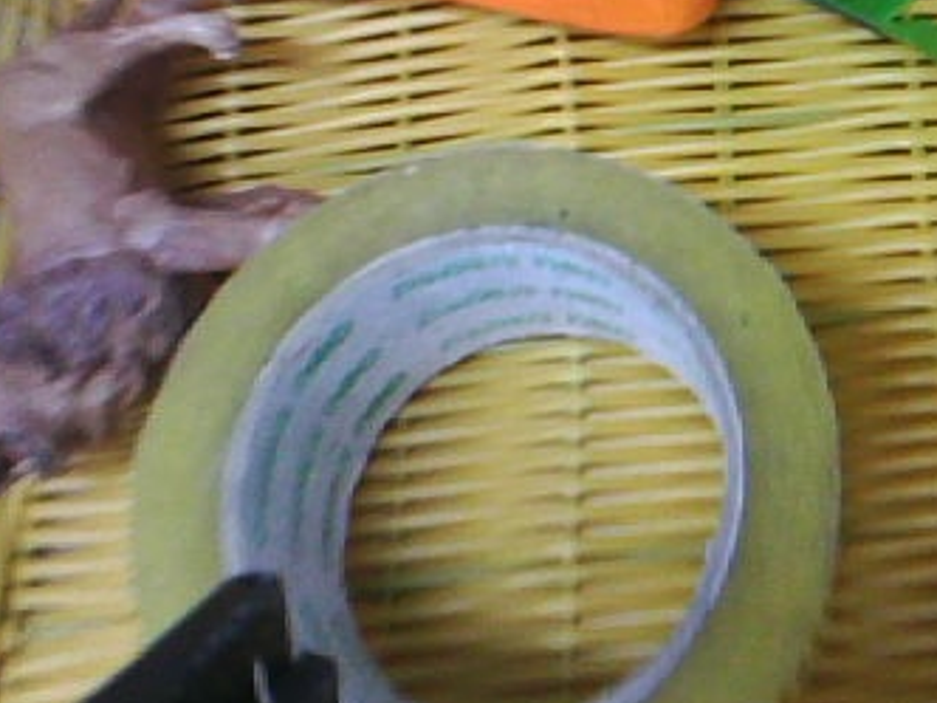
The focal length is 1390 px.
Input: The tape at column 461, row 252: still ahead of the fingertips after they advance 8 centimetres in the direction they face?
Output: Yes
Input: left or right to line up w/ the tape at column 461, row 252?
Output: Left
